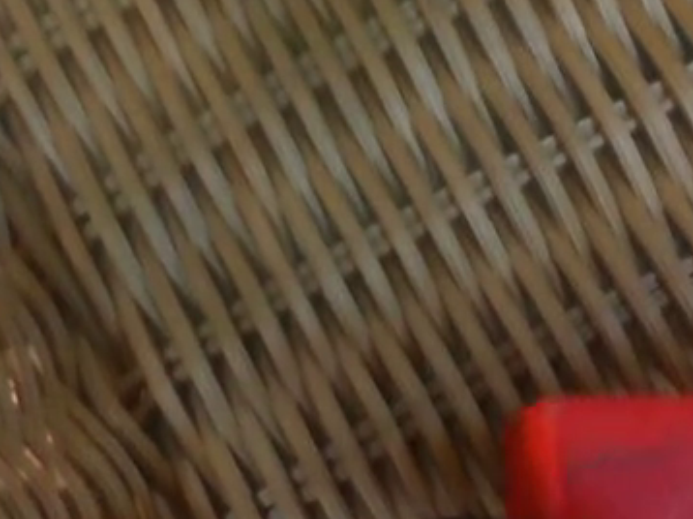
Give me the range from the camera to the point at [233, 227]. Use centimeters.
16.5
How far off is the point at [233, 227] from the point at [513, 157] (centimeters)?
4.0
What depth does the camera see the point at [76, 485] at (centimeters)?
14.5
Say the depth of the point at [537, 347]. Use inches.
6.3
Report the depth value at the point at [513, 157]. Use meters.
0.164
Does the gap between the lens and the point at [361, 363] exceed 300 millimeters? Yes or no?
no
